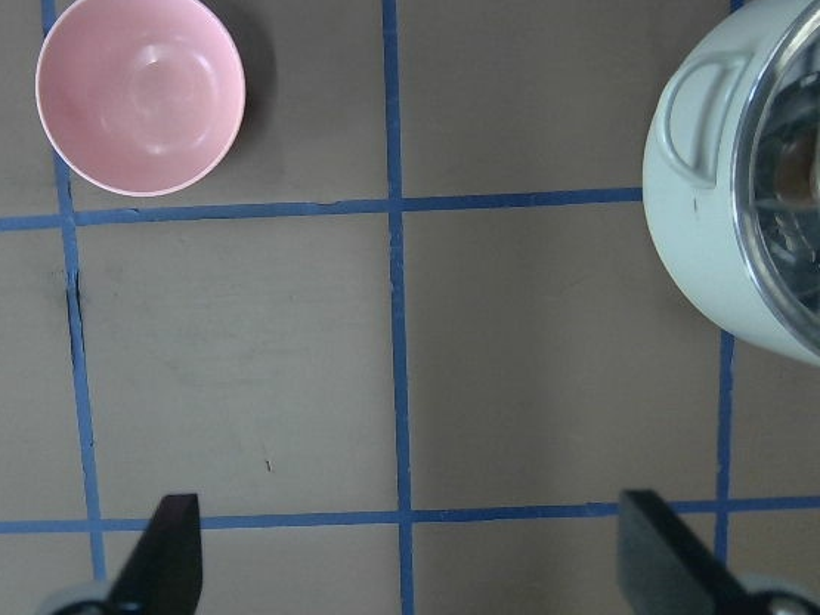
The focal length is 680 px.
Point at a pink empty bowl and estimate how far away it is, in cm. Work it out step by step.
Location: (141, 87)
Endpoints: (36, 88), (246, 88)
Span in pixels = 246 - 36 = 210 px
True span ≈ 13.5 cm
Depth = focal length * true span / span in pixels = 680 * 13.5 / 210 = 43.7 cm
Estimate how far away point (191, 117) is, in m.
0.483
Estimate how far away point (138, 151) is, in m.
0.483
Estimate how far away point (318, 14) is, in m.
0.480
